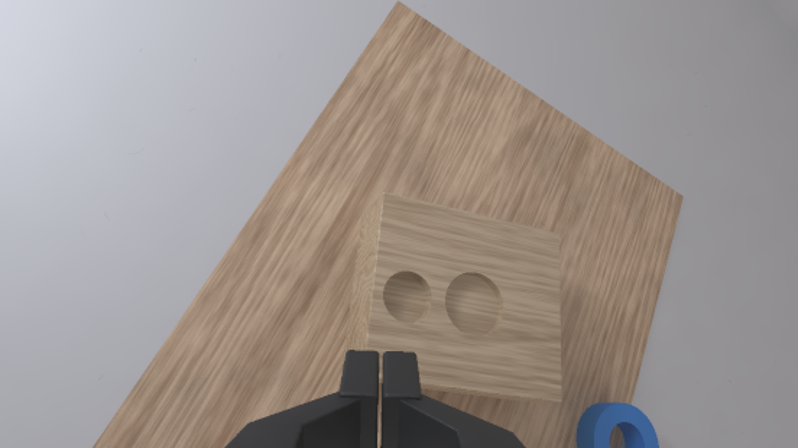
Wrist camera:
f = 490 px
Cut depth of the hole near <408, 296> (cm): 1.0 cm
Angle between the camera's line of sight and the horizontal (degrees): 62°
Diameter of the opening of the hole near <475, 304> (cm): 4.3 cm
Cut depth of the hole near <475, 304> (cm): 0.7 cm
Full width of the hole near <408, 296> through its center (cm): 3.3 cm
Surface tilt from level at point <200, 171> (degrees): 0°
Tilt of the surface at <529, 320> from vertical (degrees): 90°
